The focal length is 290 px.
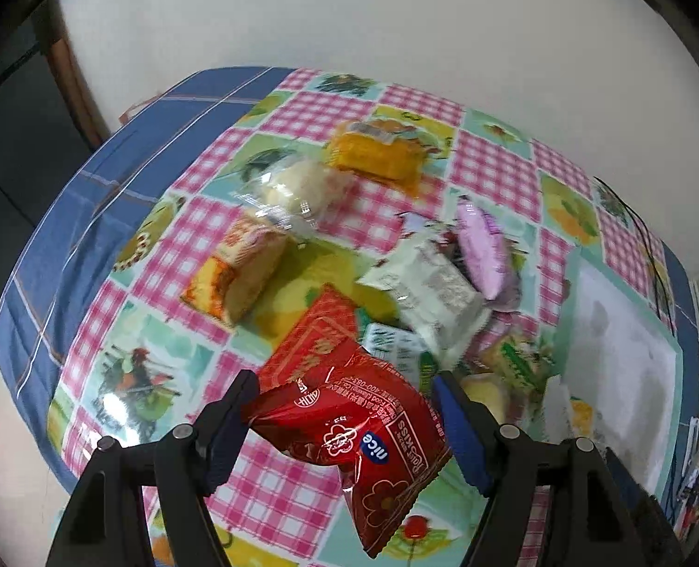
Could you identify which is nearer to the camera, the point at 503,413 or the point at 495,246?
the point at 503,413

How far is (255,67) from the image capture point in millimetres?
436

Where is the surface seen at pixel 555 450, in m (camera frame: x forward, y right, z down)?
(0.058, 0.063, 0.049)

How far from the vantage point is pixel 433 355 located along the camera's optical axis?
0.176 meters

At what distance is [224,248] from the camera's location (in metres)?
0.191

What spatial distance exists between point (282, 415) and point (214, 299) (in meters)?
0.122

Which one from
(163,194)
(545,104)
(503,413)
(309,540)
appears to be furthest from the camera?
(545,104)

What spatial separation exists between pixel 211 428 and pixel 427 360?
140mm

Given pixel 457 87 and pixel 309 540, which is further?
pixel 457 87

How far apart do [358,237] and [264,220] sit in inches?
3.29

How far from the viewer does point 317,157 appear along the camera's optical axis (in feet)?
0.969

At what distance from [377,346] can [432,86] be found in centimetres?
43.4

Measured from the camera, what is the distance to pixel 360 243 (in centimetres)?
24.8

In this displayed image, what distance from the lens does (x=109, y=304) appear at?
0.677 ft

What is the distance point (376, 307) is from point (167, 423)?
19.1 centimetres

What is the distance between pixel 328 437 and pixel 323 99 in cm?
42.0

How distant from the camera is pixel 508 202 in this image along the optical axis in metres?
0.285

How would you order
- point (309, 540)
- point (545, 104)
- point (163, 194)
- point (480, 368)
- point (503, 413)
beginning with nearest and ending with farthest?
1. point (309, 540)
2. point (503, 413)
3. point (480, 368)
4. point (163, 194)
5. point (545, 104)

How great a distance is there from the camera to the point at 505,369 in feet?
0.603

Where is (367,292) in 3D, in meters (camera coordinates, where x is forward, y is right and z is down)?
(0.227, 0.014, 0.007)

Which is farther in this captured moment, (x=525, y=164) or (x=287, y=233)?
(x=525, y=164)

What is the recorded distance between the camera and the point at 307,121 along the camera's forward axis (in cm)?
32.7

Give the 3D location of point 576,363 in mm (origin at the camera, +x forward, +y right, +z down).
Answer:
(204, 222, 73)
